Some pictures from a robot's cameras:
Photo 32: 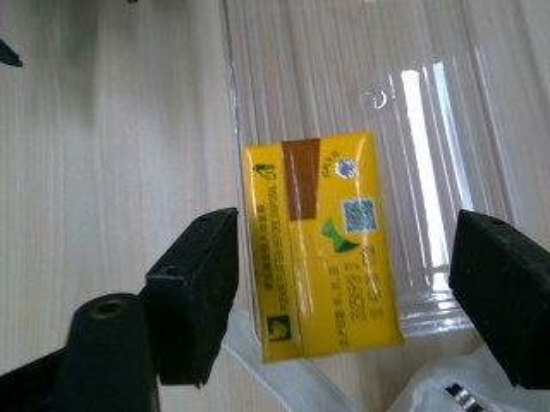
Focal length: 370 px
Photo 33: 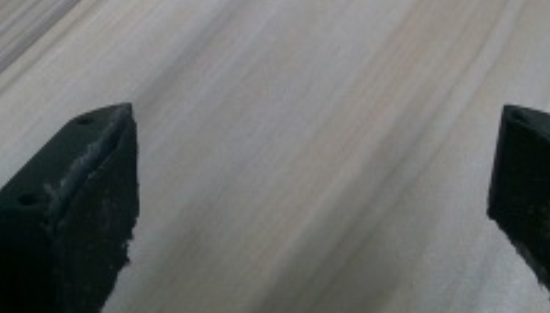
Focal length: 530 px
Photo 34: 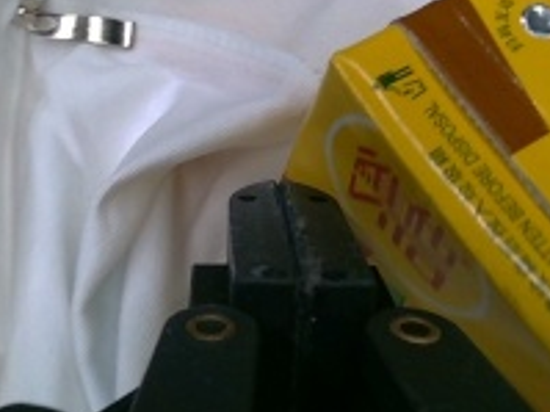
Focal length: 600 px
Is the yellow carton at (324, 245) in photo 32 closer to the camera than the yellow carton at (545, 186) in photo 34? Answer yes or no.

No

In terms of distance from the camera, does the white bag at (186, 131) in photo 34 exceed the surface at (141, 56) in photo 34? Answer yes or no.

No

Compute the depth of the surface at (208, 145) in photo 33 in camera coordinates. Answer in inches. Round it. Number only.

5

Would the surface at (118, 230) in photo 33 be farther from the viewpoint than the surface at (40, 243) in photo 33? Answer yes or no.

Yes

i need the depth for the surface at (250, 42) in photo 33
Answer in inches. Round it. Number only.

6

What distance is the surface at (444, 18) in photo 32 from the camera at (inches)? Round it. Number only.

9

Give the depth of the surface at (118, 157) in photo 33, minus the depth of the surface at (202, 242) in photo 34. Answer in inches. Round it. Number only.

-3

